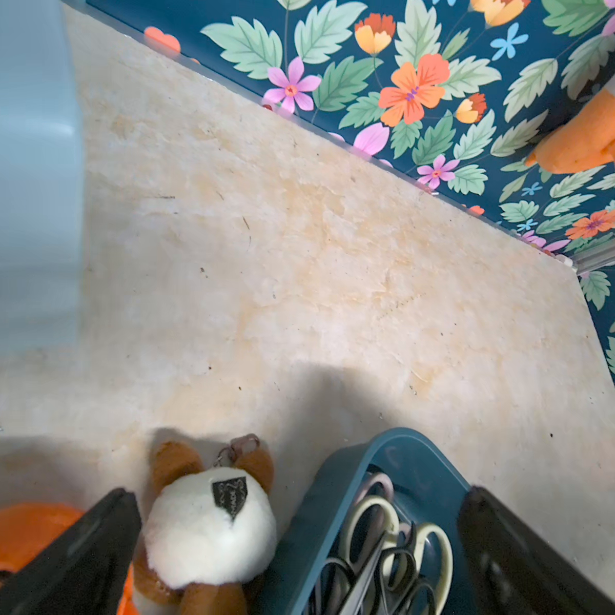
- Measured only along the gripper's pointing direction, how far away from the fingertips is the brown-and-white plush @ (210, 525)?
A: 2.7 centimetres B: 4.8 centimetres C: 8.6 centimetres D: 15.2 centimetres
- B: 4.8 centimetres
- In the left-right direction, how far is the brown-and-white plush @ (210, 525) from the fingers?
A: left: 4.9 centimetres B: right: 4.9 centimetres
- A: left: 4.9 centimetres
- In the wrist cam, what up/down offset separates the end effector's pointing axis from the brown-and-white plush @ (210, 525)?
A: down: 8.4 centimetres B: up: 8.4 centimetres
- A: down: 8.4 centimetres
